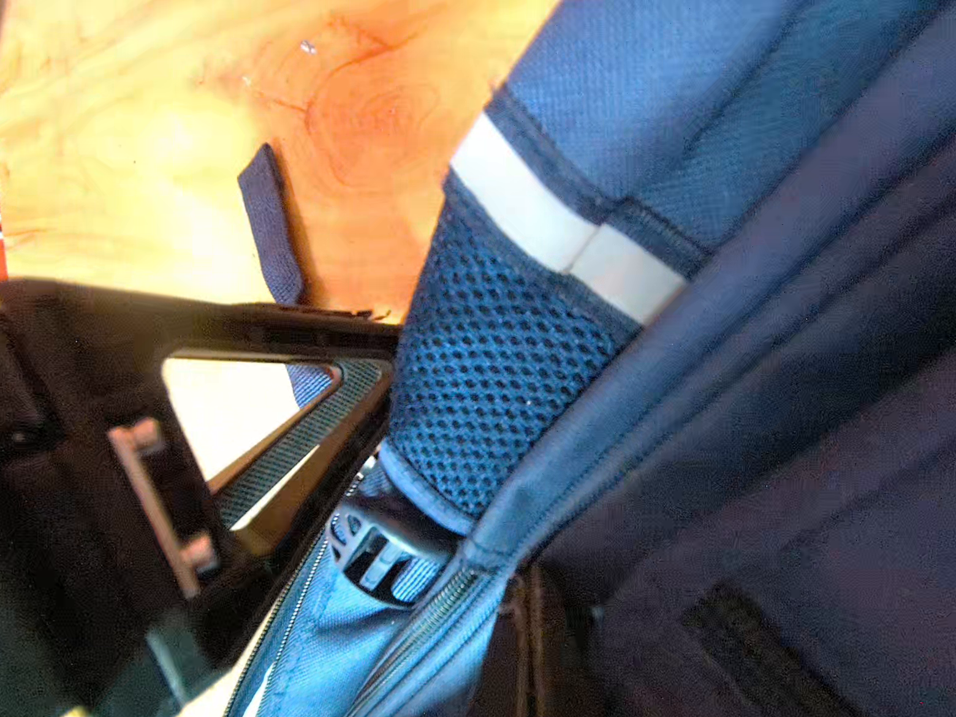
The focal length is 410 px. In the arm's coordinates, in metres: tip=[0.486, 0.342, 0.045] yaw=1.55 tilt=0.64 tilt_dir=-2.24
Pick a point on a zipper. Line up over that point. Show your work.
Zipper: pixel (441, 606)
Where the gripper would land: (572, 541)
Error right in the image ≈ -0.024 m
Error up in the image ≈ -0.010 m
Image right, in the arm's axes = (cos(yaw), sin(yaw)) = (cos(1.55), sin(1.55)) = (0.021, 1.000)
Image up, in the arm's axes = (-sin(yaw), cos(yaw)) = (-1.000, 0.021)
Move = error right × image right + error up × image up = -0.024 × (0.021, 1.000) + (-0.010) × (-1.000, 0.021) = (0.009, -0.024) m
Goal = tip + move = (0.486, 0.342) + (0.009, -0.024) = (0.495, 0.318) m
Distance to move = √(0.009² + (-0.024)²) = 0.026 m
Lined up already (within 0.02 m)? 0.026 ≥ 0.02, so no
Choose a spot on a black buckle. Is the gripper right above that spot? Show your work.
Black buckle: pixel (388, 545)
Where the gripper would land: (572, 541)
Error right in the image ≈ -0.035 m
Error up in the image ≈ 0.005 m
Image right, in the arm's axes = (cos(yaw), sin(yaw)) = (cos(1.55), sin(1.55)) = (0.021, 1.000)
Image up, in the arm's axes = (-sin(yaw), cos(yaw)) = (-1.000, 0.021)
Move = error right × image right + error up × image up = -0.035 × (0.021, 1.000) + 0.005 × (-1.000, 0.021) = (-0.006, -0.035) m
Goal = tip + move = (0.486, 0.342) + (-0.006, -0.035) = (0.480, 0.307) m
Distance to move = √((-0.006)² + (-0.035)²) = 0.036 m
Lined up (within 0.02 m)? 0.036 ≥ 0.02, so no
